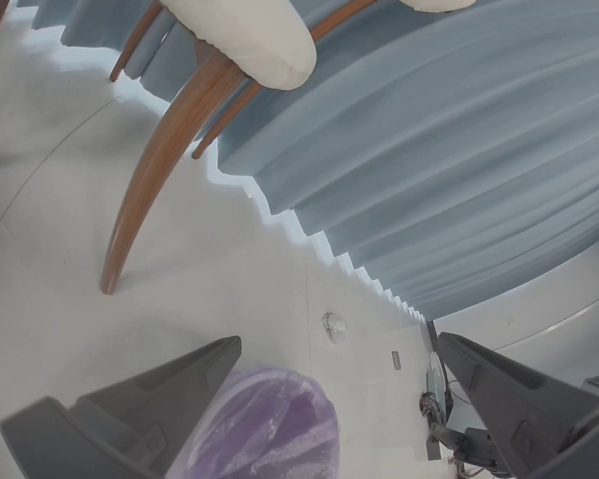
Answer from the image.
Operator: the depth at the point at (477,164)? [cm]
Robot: ~57.3 cm
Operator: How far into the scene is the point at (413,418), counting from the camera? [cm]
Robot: ~96.1 cm
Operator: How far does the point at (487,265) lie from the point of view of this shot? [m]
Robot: ~1.113 m
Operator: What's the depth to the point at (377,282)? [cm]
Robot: ~137.5 cm
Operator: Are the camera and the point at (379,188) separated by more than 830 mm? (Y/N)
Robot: N
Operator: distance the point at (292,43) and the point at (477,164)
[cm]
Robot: ~81.5 cm
